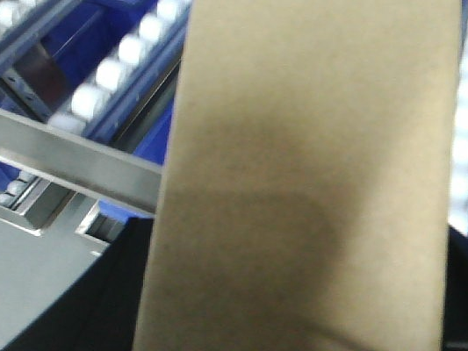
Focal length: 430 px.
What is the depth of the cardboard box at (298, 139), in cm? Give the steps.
Actual size ≈ 5.1 cm
Edges: (171, 132), (451, 149)
Size in the image = √((451 - 171)² + (149 - 132)²) = 281 px
Distance = focal length · actual size / size in the image = 430 · 5.1 / 281 = 7.8 cm
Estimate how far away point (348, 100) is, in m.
0.077
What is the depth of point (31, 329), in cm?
6.8
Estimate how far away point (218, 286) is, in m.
0.077
